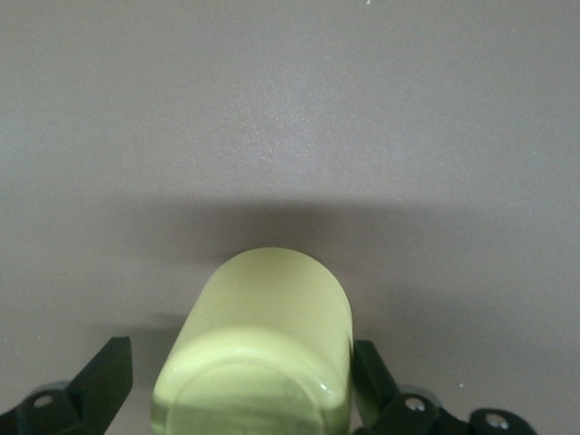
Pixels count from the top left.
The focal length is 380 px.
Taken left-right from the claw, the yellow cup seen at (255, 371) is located 0.6 cm to the right.
